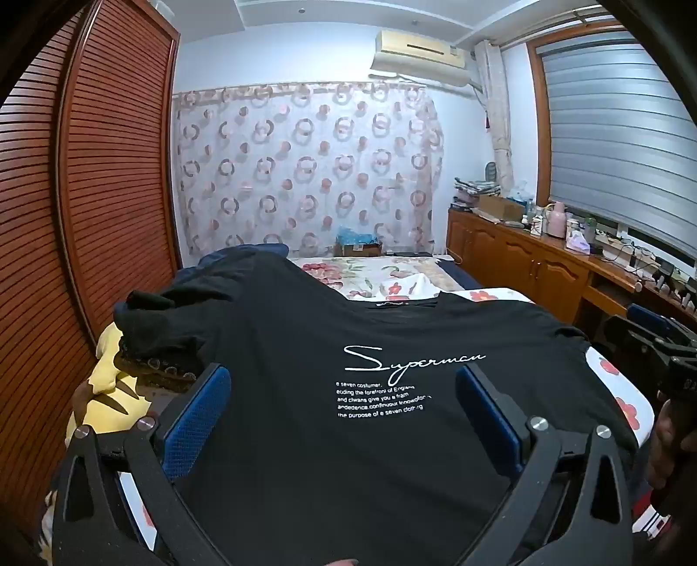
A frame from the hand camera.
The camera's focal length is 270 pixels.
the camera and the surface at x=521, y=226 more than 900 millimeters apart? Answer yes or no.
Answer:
Yes.
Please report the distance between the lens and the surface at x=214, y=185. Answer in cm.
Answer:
187.1 centimeters.
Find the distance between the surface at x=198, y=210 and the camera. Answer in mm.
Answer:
1935 millimeters.
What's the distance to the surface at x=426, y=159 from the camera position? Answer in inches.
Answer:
77.4 inches.
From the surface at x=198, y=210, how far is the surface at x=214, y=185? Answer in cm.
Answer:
24.8 centimeters.
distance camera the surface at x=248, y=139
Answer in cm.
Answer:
175.8 centimeters.
